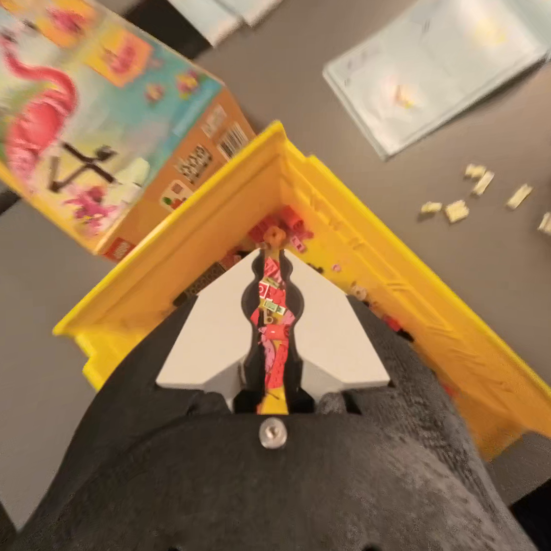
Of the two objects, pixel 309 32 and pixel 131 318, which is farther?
pixel 309 32

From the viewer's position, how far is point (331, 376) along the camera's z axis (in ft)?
0.215

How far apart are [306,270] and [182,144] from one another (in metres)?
0.176

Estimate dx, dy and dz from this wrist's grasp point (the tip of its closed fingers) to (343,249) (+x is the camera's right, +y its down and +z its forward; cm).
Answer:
(6.2, -0.9, 6.1)

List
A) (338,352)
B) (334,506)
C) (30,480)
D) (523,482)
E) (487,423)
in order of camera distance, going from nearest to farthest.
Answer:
1. (334,506)
2. (338,352)
3. (487,423)
4. (523,482)
5. (30,480)

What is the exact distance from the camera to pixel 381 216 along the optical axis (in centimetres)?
24.7

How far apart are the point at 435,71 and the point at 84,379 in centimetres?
51.4

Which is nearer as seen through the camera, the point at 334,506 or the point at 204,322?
the point at 334,506

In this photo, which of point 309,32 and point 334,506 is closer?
point 334,506

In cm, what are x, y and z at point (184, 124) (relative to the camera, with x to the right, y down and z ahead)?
(-8.0, -13.3, 20.4)

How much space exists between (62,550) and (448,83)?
0.386 m

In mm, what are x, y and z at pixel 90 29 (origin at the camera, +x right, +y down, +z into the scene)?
(-176, -234, 220)

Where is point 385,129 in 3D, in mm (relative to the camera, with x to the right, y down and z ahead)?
(120, -159, 251)

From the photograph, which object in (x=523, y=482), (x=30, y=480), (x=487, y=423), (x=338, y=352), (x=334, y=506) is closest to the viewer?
(x=334, y=506)

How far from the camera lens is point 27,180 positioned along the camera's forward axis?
0.697ft

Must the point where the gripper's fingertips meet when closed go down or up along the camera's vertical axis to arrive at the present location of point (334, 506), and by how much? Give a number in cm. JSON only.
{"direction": "down", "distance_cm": 5.6}

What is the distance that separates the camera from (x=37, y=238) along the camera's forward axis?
0.280 m

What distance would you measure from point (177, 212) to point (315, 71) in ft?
0.801

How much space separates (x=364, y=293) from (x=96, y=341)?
23.7cm

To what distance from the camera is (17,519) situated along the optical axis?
0.262 metres

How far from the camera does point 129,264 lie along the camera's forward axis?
0.527ft

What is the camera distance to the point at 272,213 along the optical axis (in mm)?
252

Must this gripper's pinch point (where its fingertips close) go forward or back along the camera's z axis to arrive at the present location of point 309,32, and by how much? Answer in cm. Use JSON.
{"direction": "forward", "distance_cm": 11.5}

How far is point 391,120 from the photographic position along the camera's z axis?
0.251 metres

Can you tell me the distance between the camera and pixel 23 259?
28.0 centimetres

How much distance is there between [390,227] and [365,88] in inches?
6.23

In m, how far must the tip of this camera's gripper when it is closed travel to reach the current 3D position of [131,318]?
0.159
